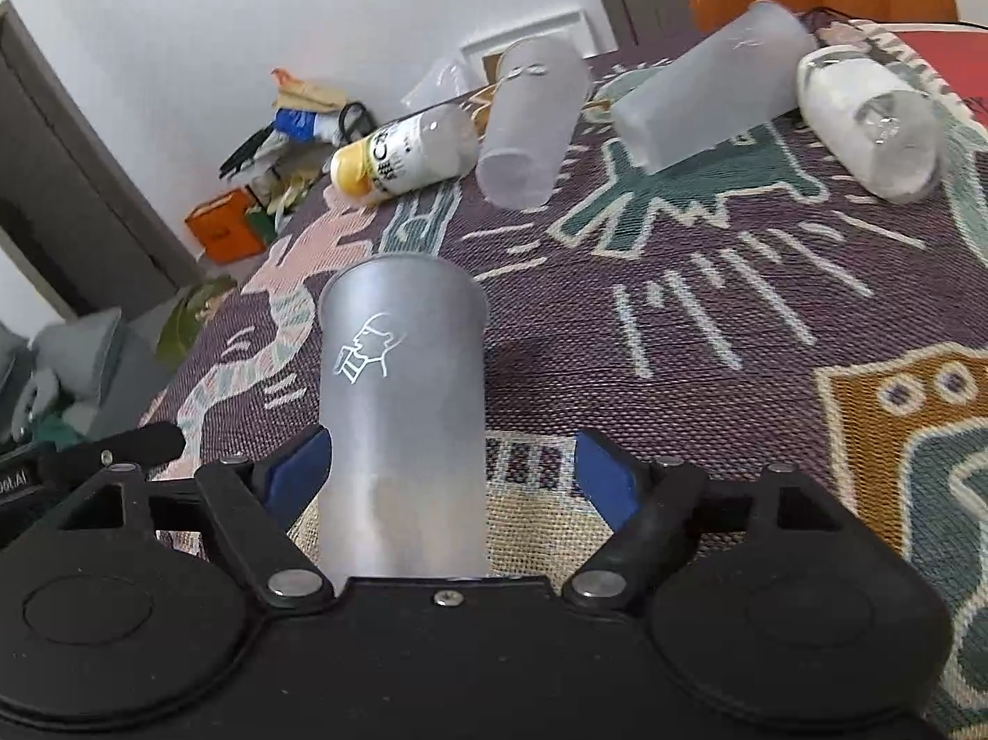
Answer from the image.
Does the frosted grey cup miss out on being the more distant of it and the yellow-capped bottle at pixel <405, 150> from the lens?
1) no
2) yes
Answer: 2
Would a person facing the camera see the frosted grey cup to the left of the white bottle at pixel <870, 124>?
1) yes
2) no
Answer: 2
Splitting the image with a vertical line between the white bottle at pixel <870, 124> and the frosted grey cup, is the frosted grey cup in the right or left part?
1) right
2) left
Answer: 2
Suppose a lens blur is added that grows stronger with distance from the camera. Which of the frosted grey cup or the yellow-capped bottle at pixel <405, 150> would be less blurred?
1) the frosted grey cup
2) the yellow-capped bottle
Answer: 1
